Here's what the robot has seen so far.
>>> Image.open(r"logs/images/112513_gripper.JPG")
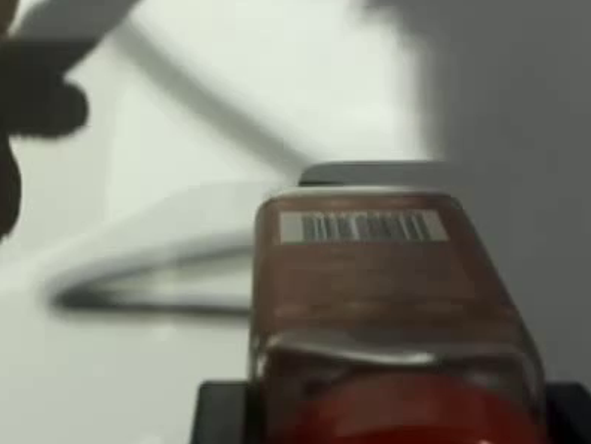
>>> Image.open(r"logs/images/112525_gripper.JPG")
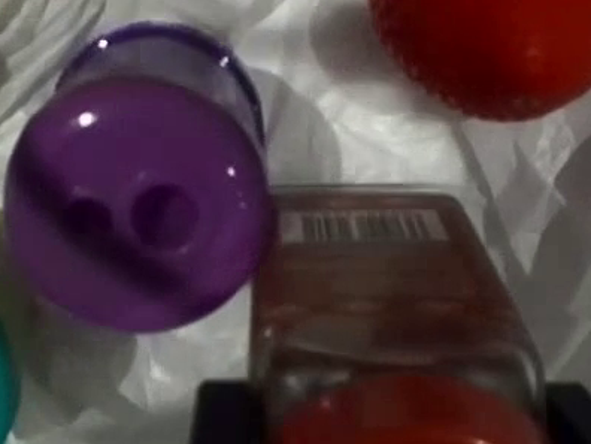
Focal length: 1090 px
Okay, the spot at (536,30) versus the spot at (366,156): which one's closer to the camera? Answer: I'd say the spot at (536,30).
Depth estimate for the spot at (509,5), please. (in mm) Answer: 192 mm from the camera.
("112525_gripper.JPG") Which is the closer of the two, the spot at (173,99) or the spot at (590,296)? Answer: The spot at (173,99) is nearer.
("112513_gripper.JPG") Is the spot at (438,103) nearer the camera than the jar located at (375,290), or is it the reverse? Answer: Looks like the jar located at (375,290).
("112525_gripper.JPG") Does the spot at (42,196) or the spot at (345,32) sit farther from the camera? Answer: The spot at (345,32) is further.
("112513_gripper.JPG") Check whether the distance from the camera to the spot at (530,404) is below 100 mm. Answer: no
